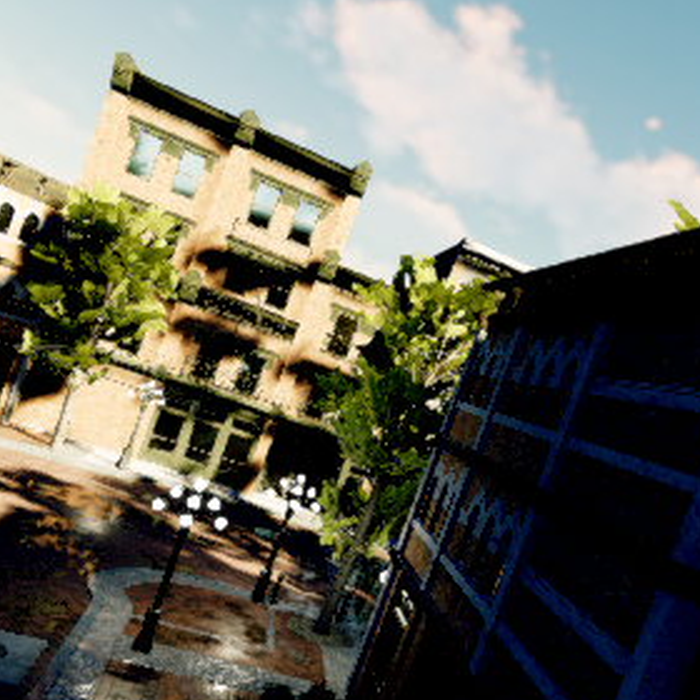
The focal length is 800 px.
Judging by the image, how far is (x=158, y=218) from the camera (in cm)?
3399

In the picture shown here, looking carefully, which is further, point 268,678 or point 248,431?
point 248,431

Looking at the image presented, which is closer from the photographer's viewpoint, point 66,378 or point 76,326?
point 76,326

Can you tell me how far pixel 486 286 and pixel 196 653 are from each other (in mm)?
10091

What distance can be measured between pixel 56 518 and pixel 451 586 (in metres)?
15.0

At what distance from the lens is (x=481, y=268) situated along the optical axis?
125 feet

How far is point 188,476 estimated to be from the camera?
36421 mm

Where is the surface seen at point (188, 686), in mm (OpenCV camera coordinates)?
(-3055, 6612, 15648)

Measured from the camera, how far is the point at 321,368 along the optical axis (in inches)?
1462

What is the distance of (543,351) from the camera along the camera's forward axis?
13.5 metres

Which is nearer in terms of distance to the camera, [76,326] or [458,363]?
[458,363]

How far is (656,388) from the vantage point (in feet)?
29.3

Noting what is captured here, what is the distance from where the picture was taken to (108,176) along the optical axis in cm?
3636

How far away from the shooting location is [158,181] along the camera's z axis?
36.5m

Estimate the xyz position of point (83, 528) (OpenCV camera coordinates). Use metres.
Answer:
(-7.49, 5.37, 24.48)

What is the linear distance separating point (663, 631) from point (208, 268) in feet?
104

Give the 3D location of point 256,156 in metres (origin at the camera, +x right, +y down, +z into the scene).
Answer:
(-3.60, -7.96, 36.87)

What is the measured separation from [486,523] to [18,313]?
1050 inches

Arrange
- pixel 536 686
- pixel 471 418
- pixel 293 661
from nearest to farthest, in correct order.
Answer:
pixel 536 686 < pixel 471 418 < pixel 293 661

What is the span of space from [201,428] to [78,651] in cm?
2098

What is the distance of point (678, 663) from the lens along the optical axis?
22.3ft

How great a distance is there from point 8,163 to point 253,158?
919 centimetres

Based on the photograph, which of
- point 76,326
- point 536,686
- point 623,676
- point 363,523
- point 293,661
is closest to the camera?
point 623,676
